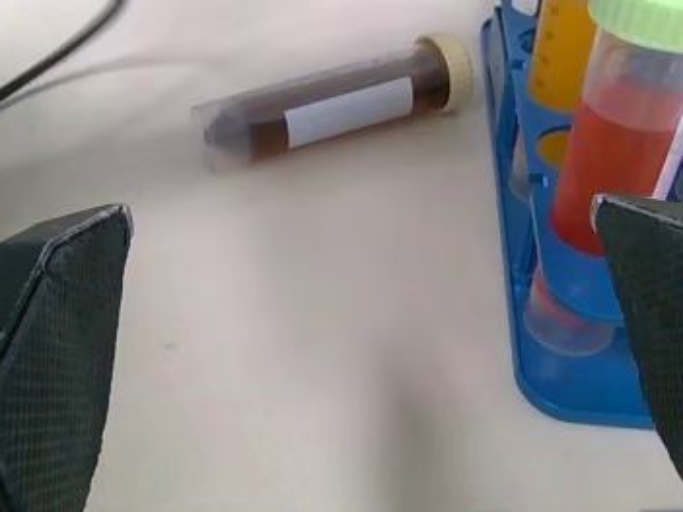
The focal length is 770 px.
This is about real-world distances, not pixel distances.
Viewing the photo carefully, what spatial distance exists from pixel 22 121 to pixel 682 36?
0.854 feet

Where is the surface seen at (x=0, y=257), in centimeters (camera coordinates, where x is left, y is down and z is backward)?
(3.4, 0.0, -7.4)

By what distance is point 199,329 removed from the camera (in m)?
0.236

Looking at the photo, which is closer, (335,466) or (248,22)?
(335,466)

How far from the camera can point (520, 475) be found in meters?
0.203

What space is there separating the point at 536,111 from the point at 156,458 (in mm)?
157

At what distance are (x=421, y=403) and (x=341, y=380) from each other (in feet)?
0.077

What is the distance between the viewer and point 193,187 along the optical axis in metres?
0.286

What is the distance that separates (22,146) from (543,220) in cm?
20.9

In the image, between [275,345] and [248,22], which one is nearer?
[275,345]

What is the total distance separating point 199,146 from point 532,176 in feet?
0.459

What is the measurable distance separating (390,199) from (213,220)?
6.5 cm

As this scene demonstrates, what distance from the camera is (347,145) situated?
0.307 m

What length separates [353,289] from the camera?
0.820 ft

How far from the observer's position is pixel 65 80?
1.114ft

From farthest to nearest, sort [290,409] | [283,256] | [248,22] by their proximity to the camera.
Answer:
1. [248,22]
2. [283,256]
3. [290,409]

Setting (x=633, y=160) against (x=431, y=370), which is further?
(x=431, y=370)

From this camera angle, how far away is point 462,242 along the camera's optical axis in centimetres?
26.7

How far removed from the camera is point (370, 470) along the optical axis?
0.666ft

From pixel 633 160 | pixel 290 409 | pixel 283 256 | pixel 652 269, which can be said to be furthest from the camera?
pixel 283 256

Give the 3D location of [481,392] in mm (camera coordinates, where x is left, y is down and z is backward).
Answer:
(-40, 38, -222)

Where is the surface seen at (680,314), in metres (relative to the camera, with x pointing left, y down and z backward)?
(-0.036, 0.006, -0.085)

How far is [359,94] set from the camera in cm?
29.3
